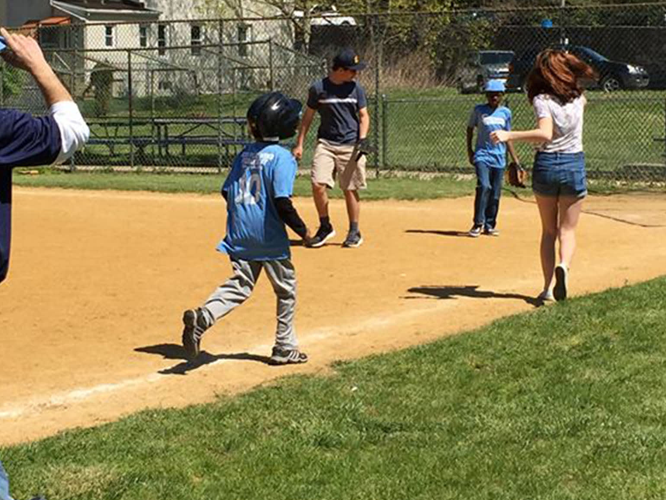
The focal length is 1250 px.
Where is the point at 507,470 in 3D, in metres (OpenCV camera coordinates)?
(0.76, 0.96, 5.44)

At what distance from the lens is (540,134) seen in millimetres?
9038

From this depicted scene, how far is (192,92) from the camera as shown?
1168 inches

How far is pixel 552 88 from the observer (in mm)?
9221

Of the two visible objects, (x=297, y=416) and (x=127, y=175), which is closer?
(x=297, y=416)

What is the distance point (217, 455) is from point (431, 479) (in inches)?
42.9

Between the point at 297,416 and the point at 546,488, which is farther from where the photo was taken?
the point at 297,416

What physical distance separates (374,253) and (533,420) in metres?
6.33

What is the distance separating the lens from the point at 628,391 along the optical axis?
260 inches

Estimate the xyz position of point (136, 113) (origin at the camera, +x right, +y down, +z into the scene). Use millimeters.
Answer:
(-4521, -3152, 28917)

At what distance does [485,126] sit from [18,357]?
691 cm

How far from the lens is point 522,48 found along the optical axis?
34440 mm

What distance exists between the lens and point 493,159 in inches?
543

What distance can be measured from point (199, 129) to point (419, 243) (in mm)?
15015

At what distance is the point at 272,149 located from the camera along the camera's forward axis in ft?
25.7

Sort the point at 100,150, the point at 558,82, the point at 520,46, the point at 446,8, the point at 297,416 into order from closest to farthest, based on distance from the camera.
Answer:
1. the point at 297,416
2. the point at 558,82
3. the point at 100,150
4. the point at 520,46
5. the point at 446,8

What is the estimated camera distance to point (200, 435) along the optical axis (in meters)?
6.18

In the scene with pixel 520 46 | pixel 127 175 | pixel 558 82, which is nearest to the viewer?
pixel 558 82

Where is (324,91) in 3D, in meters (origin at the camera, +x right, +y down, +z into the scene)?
(-0.09, -1.65, 13.03)

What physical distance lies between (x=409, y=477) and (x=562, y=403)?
4.54ft

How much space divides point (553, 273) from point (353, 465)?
4.40 m

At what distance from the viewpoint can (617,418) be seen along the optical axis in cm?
616

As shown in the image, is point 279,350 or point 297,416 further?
point 279,350
